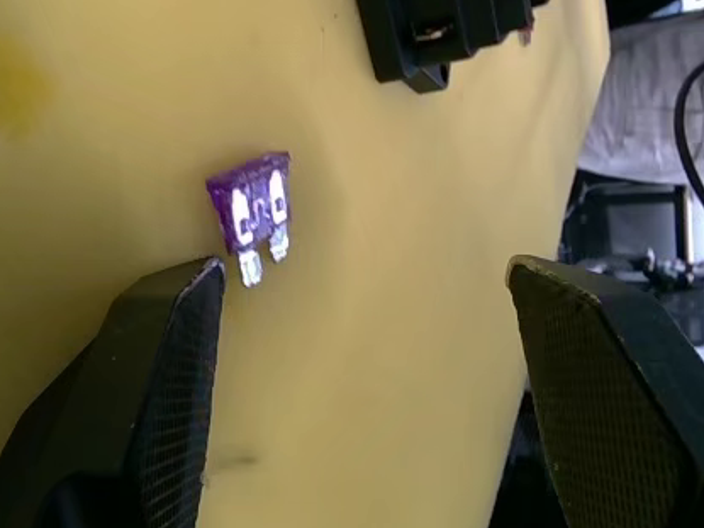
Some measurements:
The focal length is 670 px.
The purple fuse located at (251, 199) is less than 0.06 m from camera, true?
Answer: No.
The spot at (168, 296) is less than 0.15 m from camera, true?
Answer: Yes.
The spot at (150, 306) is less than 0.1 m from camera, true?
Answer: Yes.
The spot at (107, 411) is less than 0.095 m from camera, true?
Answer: Yes.
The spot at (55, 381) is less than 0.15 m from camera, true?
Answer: Yes.
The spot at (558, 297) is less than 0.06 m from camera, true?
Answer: No.
